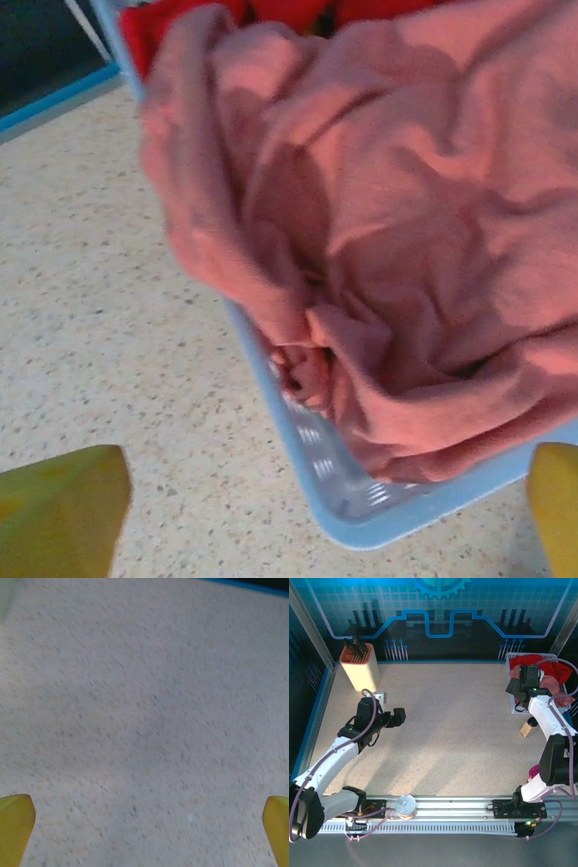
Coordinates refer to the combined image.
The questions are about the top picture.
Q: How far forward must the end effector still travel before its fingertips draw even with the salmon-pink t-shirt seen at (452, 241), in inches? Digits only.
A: 3.4
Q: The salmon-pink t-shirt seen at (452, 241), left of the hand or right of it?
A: right
